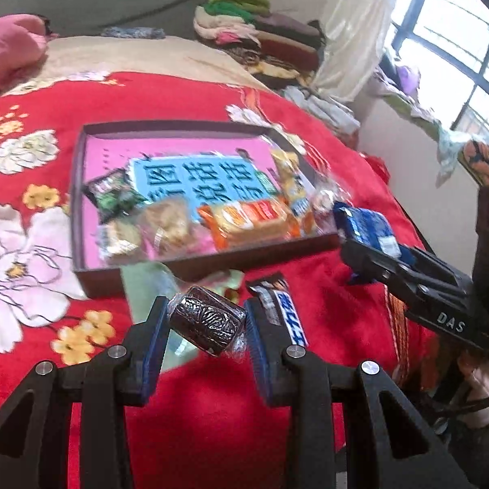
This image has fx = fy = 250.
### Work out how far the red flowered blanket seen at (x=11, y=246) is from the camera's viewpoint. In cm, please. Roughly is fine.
19 cm

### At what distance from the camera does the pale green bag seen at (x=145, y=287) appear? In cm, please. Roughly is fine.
17 cm

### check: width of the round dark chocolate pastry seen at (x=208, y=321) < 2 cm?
nope

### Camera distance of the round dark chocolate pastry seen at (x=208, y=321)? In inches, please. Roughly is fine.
4 in

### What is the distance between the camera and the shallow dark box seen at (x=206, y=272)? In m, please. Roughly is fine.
0.21 m

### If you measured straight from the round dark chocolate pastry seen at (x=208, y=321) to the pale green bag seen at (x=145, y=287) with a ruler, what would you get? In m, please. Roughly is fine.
0.08 m

